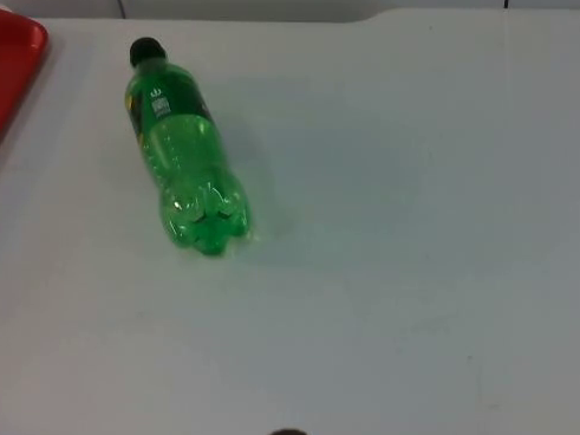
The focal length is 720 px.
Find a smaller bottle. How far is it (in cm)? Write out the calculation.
Location: (183, 155)
Endpoints: (145, 162), (218, 130)
Apparent size = √((218 - 145)² + (162 - 130)²) = 80 px
Actual size ≈ 5.9 cm
Distance = focal length · actual size / apparent size = 720 · 5.9 / 80 = 53.1 cm
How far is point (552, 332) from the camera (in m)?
0.476
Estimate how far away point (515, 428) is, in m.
0.433
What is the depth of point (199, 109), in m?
0.556
